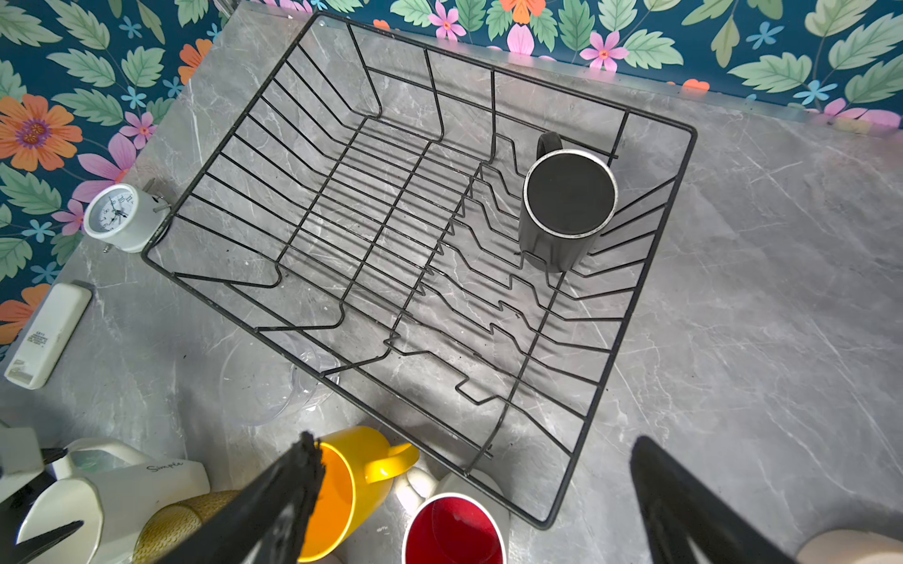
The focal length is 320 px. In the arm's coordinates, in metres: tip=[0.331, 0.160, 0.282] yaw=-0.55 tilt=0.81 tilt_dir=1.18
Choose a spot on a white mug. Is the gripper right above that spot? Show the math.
White mug: pixel (114, 500)
Where the gripper would land: (507, 406)
Gap right in the image ≈ -0.344 m
Gap up in the image ≈ -0.069 m
Image right, in the arm's axes = (cos(yaw), sin(yaw)) = (cos(-0.55), sin(-0.55)) = (0.853, -0.523)
Image up, in the arm's axes = (-sin(yaw), cos(yaw)) = (0.523, 0.853)
Move = gap right × image right + gap up × image up = -0.344 × (0.853, -0.523) + (-0.069) × (0.523, 0.853) = (-0.330, 0.121) m
Target = tip + move = (0.331, 0.160) + (-0.330, 0.121) = (0.001, 0.281) m
Length of the move = √((-0.330)² + 0.121²) = 0.351 m
Lined up (within 0.02 m)? 0.351 ≥ 0.02, so no
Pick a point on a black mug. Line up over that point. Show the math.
Black mug: pixel (569, 202)
Where the gripper would land: (507, 406)
Gap right in the image ≈ 0.063 m
Gap up in the image ≈ 0.155 m
Image right, in the arm's axes = (cos(yaw), sin(yaw)) = (cos(-0.55), sin(-0.55)) = (0.853, -0.523)
Image up, in the arm's axes = (-sin(yaw), cos(yaw)) = (0.523, 0.853)
Move = gap right × image right + gap up × image up = 0.063 × (0.853, -0.523) + 0.155 × (0.523, 0.853) = (0.135, 0.099) m
Target = tip + move = (0.331, 0.160) + (0.135, 0.099) = (0.466, 0.259) m
Length of the move = √(0.135² + 0.099²) = 0.167 m
Lined up to begin with (within 0.02 m)? 0.167 ≥ 0.02, so no
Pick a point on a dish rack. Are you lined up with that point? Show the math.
Dish rack: pixel (346, 212)
Where the gripper would land: (507, 406)
Gap right in the image ≈ -0.214 m
Gap up in the image ≈ 0.234 m
Image right, in the arm's axes = (cos(yaw), sin(yaw)) = (cos(-0.55), sin(-0.55)) = (0.853, -0.523)
Image up, in the arm's axes = (-sin(yaw), cos(yaw)) = (0.523, 0.853)
Move = gap right × image right + gap up × image up = -0.214 × (0.853, -0.523) + 0.234 × (0.523, 0.853) = (-0.060, 0.312) m
Target = tip + move = (0.331, 0.160) + (-0.060, 0.312) = (0.271, 0.472) m
Length of the move = √((-0.060)² + 0.312²) = 0.318 m
Lined up (within 0.02 m)? 0.318 ≥ 0.02, so no
